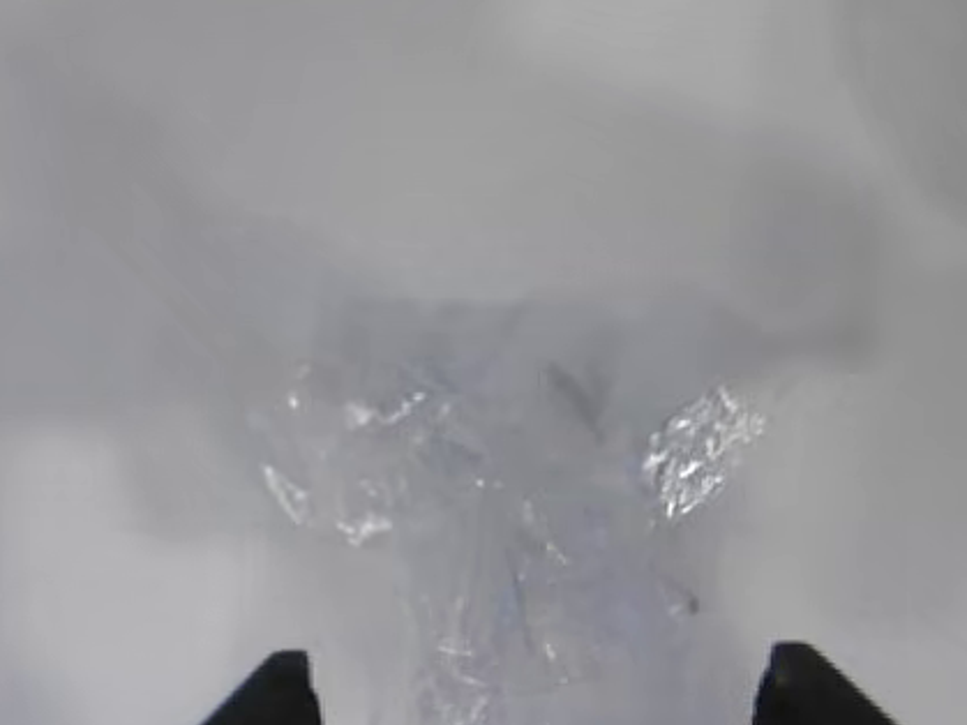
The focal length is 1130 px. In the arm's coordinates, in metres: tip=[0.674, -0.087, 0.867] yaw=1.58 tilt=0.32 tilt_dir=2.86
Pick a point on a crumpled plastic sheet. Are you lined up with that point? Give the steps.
Crumpled plastic sheet: at (483, 626)
Going straight down, the gripper lands at: (486, 541)
Offset right in the image ≈ 0.000 m
Offset up in the image ≈ -0.014 m
Image right, in the arm's axes = (cos(yaw), sin(yaw)) = (cos(1.58), sin(1.58)) = (-0.009, 1.000)
Image up, in the arm's axes = (-sin(yaw), cos(yaw)) = (-1.000, -0.009)
Move = offset right * image right + offset up * image up = 0.000 * (-0.009, 1.000) + (-0.014) * (-1.000, -0.009) = (0.014, 0.000) m
Target = tip + move = (0.674, -0.087) + (0.014, 0.000) = (0.688, -0.087) m
Distance to move = sqrt(0.014^2 + 0.000^2) = 0.014 m
Lined up (within 0.02 m)? 0.014 < 0.02, so yes
